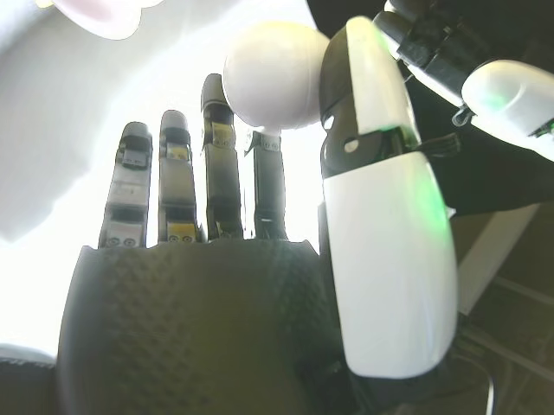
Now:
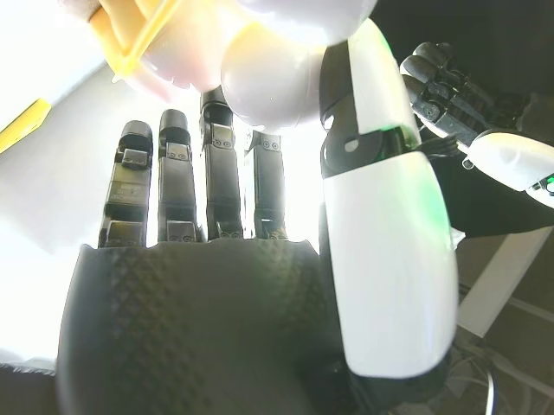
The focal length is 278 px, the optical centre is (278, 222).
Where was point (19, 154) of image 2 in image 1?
out of view
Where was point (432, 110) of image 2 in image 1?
[420, 52]
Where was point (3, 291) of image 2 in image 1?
out of view
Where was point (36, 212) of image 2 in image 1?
out of view
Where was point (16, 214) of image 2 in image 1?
out of view
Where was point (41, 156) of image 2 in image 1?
out of view
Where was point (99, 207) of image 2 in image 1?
[59, 176]
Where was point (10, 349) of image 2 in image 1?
out of view
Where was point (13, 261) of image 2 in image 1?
out of view
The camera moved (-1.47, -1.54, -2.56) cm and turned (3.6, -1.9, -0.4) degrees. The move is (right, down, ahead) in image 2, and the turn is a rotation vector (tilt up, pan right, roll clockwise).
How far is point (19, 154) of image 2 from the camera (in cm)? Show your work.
Match in image 1: out of view, so can't triangulate
Depth ≈ 28.7 cm
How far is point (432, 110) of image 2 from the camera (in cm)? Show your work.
Match in image 1: (420, 52)
Lens distortion: too large to triangulate
Depth ≈ 20.4 cm
